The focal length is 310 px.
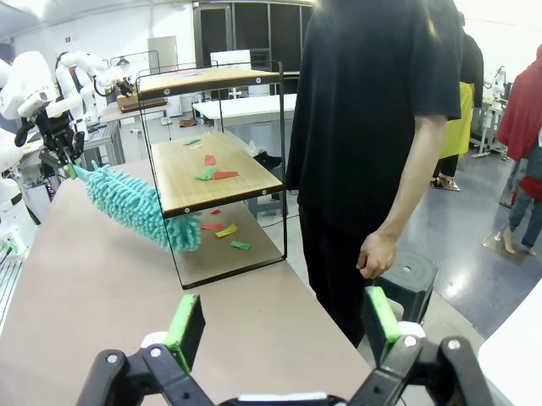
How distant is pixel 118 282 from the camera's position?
0.534m

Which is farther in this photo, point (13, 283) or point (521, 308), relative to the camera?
point (13, 283)

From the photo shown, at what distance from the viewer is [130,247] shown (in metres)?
0.634

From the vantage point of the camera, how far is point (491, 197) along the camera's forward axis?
2466 millimetres

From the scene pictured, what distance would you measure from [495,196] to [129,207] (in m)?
3.183

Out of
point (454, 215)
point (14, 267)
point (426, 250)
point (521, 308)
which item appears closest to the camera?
point (521, 308)

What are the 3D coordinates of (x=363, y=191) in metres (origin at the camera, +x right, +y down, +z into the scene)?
(0.199, -0.042, 0.641)

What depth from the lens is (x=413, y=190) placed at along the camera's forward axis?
1.734ft

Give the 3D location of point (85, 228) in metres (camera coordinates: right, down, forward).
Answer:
(-0.495, 0.047, 0.708)

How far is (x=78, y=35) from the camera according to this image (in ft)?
15.458

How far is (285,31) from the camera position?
7.393m

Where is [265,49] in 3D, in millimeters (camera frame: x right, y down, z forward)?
(-170, -4333, 7388)

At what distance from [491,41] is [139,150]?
19.041ft

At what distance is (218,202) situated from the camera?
0.475 meters

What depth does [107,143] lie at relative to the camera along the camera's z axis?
2152 mm

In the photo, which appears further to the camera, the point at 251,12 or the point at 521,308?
the point at 251,12

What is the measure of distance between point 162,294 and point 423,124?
22.48 inches

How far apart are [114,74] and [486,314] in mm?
3063

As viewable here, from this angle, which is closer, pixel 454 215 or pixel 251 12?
pixel 454 215

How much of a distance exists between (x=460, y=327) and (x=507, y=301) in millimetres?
438

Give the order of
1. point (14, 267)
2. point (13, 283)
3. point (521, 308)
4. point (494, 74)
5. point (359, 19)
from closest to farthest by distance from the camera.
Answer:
point (521, 308), point (359, 19), point (13, 283), point (14, 267), point (494, 74)

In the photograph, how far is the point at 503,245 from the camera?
1.813 m

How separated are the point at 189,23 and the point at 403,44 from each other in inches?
281.42
